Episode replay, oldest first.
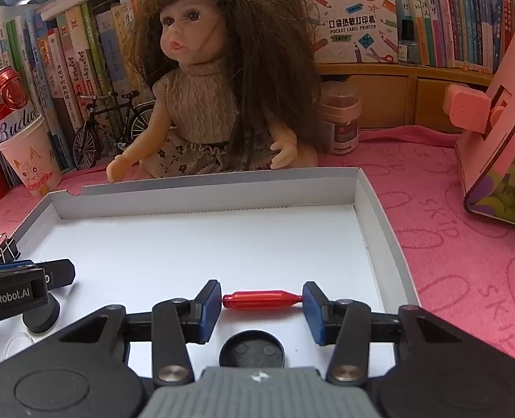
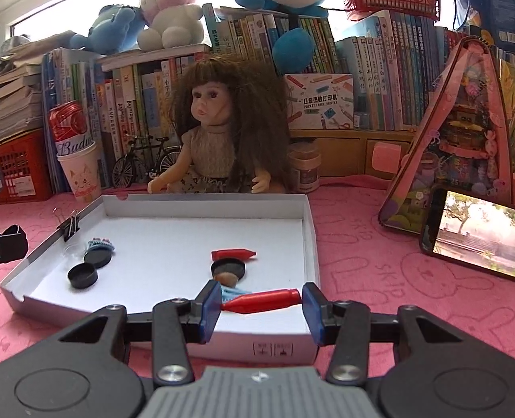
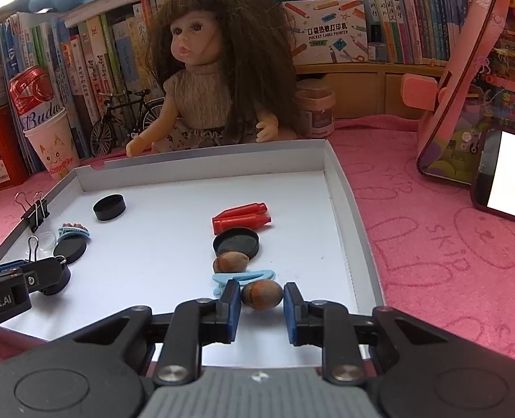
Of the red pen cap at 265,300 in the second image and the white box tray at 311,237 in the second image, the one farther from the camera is the white box tray.
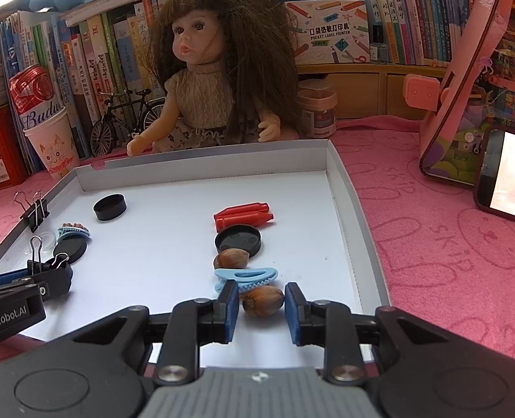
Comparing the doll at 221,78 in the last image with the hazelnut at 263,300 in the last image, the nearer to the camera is the hazelnut.
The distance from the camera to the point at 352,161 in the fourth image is 31.7 cm.
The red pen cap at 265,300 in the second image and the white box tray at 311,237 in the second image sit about 15.5 cm from each other.
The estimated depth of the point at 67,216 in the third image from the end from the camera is 43.4 cm.
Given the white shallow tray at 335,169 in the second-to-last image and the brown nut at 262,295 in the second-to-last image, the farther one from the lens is the white shallow tray.
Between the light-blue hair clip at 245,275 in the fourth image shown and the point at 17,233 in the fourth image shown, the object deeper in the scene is the point at 17,233 in the fourth image shown.
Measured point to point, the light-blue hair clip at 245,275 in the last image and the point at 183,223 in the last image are 9.6 cm apart.
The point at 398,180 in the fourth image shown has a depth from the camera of 27.5 cm.
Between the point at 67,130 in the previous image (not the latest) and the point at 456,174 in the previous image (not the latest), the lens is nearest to the point at 456,174 in the previous image (not the latest).
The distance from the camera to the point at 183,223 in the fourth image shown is 25.0 cm.
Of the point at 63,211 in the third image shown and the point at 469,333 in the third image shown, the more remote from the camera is the point at 63,211 in the third image shown.
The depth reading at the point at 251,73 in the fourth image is 29.7 cm.
